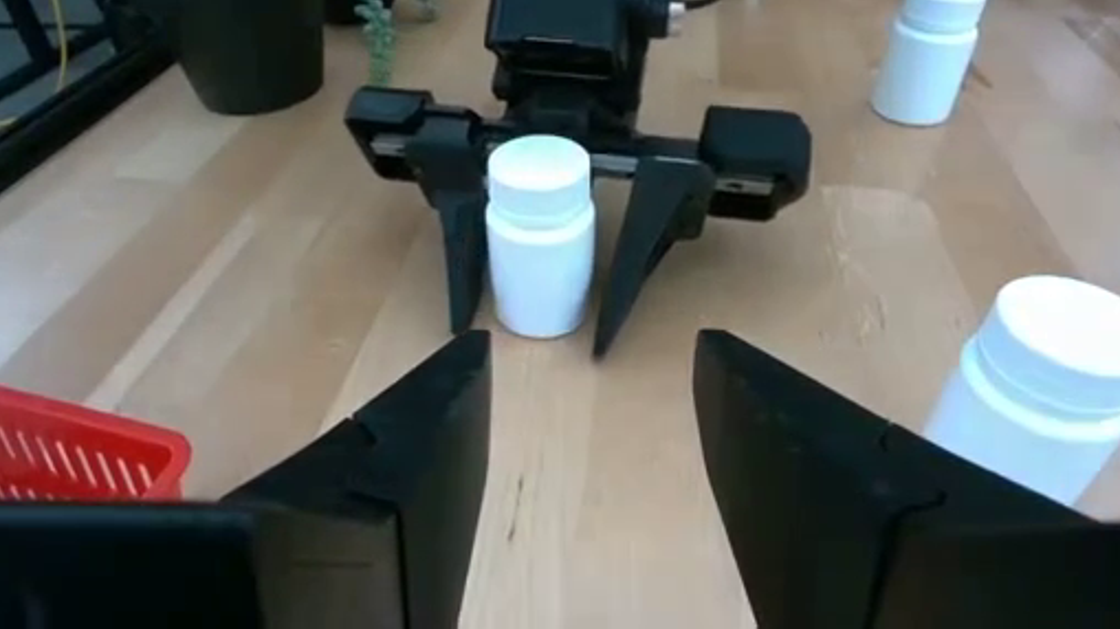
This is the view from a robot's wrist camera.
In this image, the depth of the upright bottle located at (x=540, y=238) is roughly 0.248 m.
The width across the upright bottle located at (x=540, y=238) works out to 0.039 m.
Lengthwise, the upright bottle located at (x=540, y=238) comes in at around 0.076 m.
